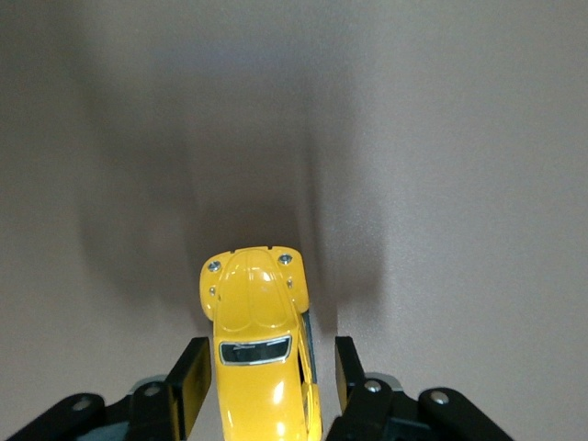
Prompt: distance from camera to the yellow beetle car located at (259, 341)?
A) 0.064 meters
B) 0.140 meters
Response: B

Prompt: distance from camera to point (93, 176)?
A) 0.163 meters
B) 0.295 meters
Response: A

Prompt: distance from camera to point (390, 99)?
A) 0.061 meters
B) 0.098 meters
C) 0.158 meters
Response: C

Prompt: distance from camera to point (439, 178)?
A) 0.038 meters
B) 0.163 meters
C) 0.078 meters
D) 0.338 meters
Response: B

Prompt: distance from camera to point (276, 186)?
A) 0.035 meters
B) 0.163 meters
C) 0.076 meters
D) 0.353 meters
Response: B

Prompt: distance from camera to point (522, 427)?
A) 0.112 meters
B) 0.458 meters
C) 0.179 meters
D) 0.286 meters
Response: C

